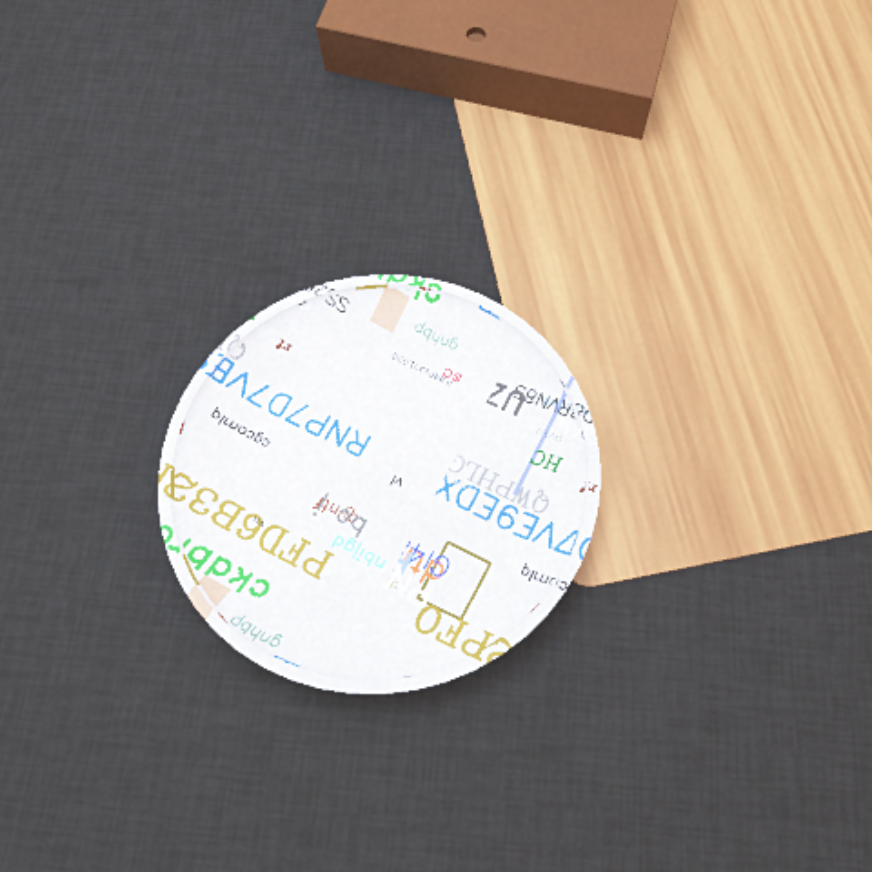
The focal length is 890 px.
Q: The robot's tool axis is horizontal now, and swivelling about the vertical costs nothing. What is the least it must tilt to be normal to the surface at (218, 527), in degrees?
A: 71
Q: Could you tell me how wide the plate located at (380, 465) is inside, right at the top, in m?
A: 0.145
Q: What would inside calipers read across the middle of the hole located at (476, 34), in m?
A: 0.008
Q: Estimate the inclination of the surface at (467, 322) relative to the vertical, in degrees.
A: 66
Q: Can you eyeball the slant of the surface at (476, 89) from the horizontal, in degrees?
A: 90
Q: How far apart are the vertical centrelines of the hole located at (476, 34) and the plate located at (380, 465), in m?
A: 0.185
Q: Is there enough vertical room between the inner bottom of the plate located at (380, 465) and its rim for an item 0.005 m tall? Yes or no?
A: yes
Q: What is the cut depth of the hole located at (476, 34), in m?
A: 0.003
